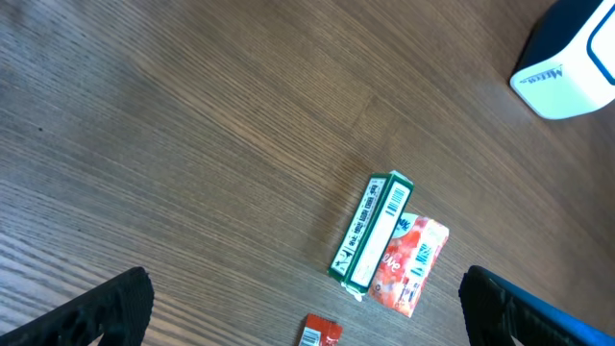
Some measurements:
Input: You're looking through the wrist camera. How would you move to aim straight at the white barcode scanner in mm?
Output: 253 mm to the right, 20 mm up
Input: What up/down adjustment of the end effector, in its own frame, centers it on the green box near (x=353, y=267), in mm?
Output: 95 mm down
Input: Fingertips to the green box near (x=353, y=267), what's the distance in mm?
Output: 149 mm
